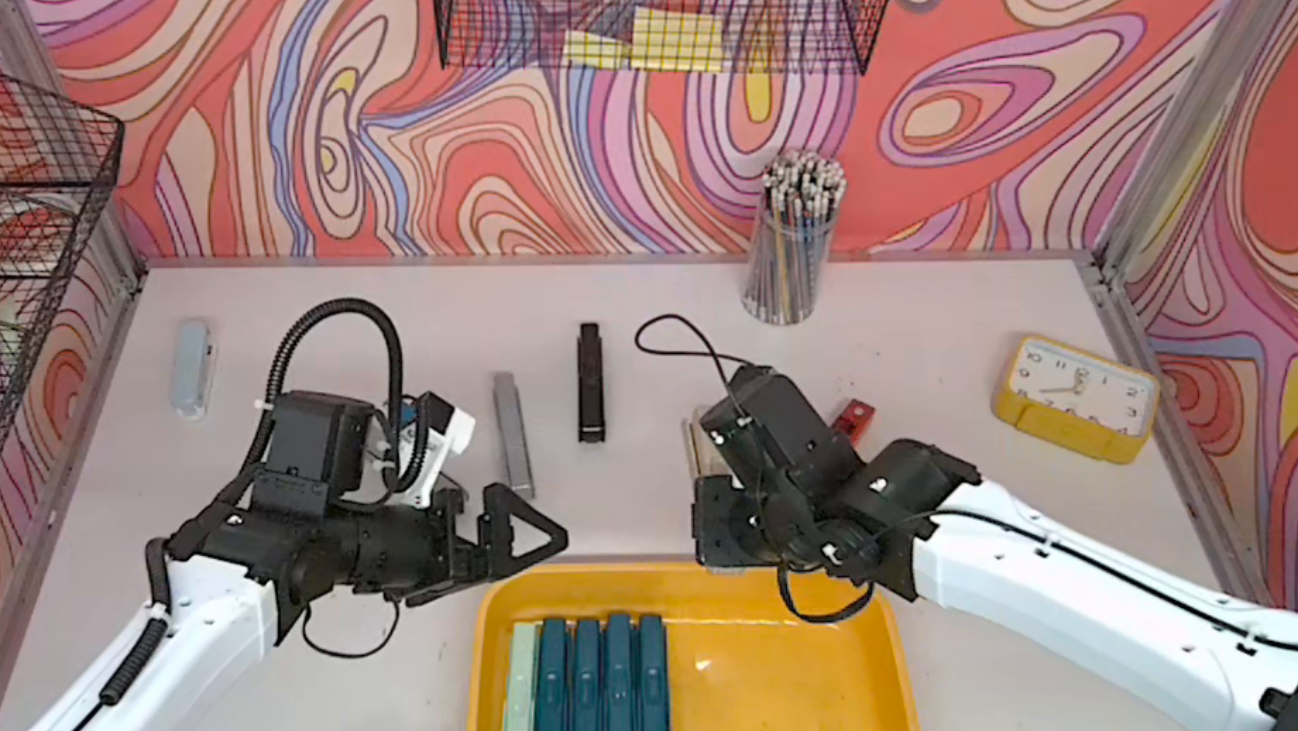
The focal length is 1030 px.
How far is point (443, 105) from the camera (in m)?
1.113
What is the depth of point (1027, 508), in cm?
55.9
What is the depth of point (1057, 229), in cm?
125.8
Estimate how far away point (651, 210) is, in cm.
122.6
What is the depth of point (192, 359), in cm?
108.8
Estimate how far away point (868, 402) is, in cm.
107.3
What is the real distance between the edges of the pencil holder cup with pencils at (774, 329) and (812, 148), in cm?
20.8
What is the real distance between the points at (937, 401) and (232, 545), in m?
0.780
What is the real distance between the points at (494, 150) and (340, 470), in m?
0.579
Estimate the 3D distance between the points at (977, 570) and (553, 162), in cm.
75.8
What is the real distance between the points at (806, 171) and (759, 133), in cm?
11.2
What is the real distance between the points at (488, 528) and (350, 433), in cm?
11.3
